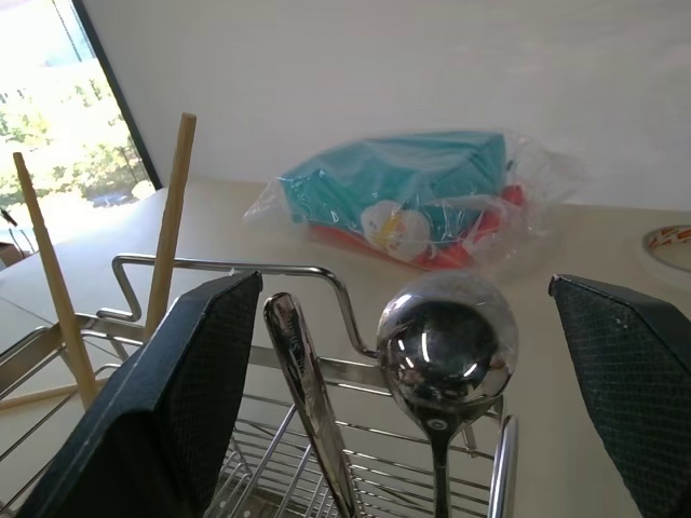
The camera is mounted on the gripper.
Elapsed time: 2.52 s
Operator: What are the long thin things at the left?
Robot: Wooden sticks, like chopsticks
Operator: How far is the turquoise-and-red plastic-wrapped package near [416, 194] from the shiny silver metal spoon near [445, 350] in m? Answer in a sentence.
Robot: The Euclidean distance from the turquoise-and-red plastic-wrapped package near [416, 194] to the shiny silver metal spoon near [445, 350] measures 0.329 m.
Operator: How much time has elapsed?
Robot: 2.52 s
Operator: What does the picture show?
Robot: A gripper's dark fingers are on either side of a shiny metal spoon or ladle standing in a wire rack, with a plastic-wrapped package behind.
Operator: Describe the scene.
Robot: A metal wire rack stands on a pale surface, holding shiny metal utensils, with wooden sticks at the left. Behind it lies a turquoise and red item in clear plastic, against a plain light wall. Two dark gripper fingers reach in from the sides, and a bright window is at the upper left.
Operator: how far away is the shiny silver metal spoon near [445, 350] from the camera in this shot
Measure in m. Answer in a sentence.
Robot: In this image, the depth of the shiny silver metal spoon near [445, 350] is roughly 0.108 m.
